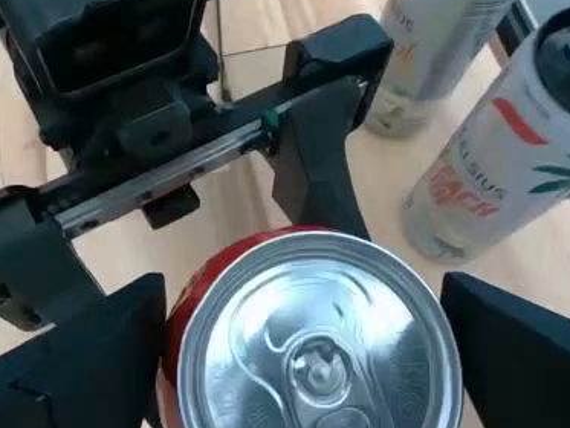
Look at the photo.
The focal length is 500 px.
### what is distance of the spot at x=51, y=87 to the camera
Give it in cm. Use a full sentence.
The spot at x=51, y=87 has a depth from the camera of 12.5 centimetres.

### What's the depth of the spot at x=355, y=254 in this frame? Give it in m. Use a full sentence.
The camera is separated from the spot at x=355, y=254 by 0.098 metres.

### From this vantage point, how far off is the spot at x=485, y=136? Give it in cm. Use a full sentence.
Measured from the camera, the spot at x=485, y=136 is 21.1 centimetres away.

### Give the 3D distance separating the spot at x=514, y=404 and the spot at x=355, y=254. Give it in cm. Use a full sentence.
The spot at x=355, y=254 lies at a distance from the spot at x=514, y=404 of about 3.7 centimetres.

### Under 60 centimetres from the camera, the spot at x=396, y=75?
yes

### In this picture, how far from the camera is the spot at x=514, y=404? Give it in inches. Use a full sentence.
Along the camera's viewing axis, the spot at x=514, y=404 is 3.3 inches out.

